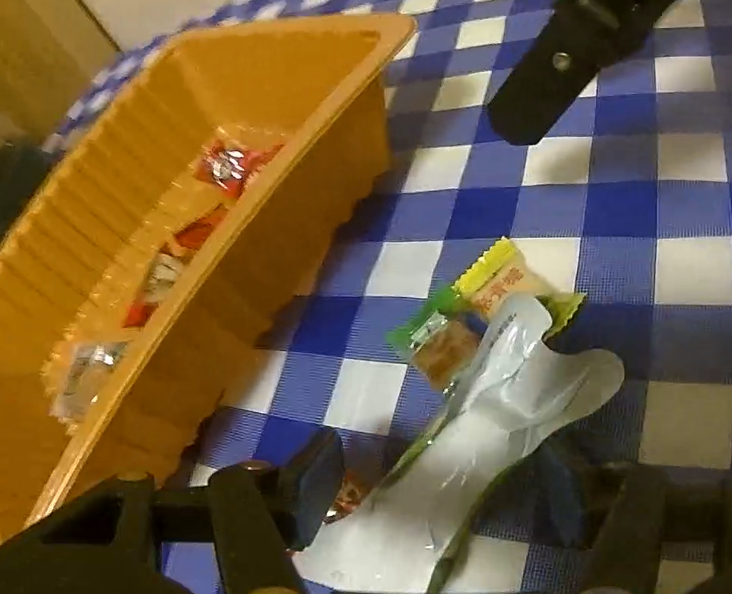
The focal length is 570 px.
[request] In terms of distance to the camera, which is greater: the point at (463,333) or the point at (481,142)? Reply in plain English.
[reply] Of the point at (463,333) and the point at (481,142), the camera is farther from the point at (481,142).
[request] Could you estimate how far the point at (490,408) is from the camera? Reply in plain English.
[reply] From the lens, the point at (490,408) is about 0.160 metres away.
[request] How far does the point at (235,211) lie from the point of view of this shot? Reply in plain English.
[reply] The photo places the point at (235,211) at a depth of 0.192 metres.
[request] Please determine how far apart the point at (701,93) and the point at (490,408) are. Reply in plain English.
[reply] Straight-line distance, the point at (701,93) to the point at (490,408): 0.171 metres.
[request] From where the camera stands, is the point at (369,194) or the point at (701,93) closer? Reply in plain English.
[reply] Looking at the point at (369,194) and the point at (701,93), the camera sits closer to the point at (701,93).
